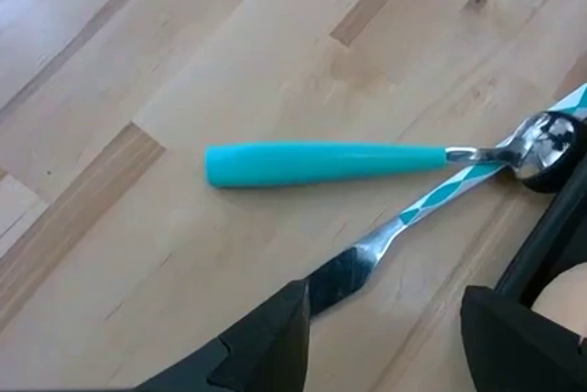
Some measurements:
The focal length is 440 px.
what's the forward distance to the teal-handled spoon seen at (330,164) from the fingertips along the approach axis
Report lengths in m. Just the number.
0.103
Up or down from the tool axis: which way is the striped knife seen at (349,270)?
down
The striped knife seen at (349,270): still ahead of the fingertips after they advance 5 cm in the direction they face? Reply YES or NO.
YES
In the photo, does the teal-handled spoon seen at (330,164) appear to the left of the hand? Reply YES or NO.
YES
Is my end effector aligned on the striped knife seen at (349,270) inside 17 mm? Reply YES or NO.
NO
